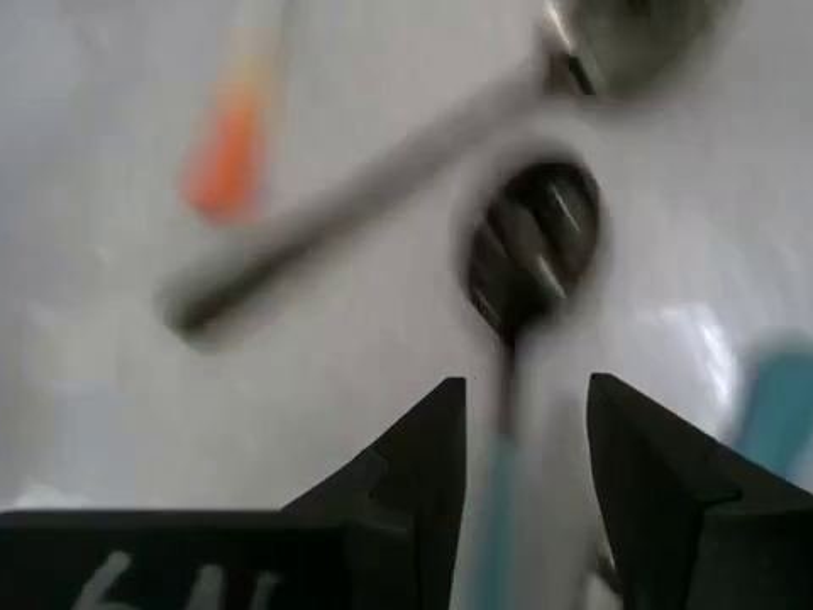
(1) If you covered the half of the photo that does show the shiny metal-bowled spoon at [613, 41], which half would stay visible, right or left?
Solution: left
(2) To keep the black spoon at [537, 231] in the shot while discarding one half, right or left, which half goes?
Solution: left
